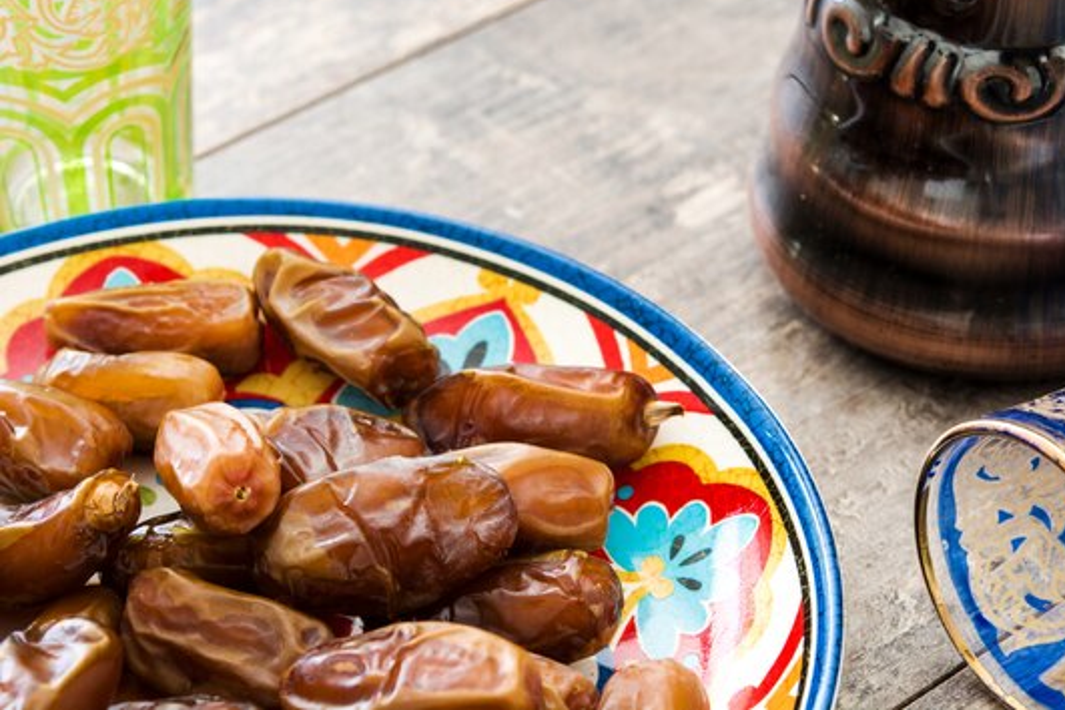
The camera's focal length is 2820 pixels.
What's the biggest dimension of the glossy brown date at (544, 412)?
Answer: 4.1 centimeters.
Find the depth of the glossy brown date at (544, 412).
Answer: 42.5 centimeters.
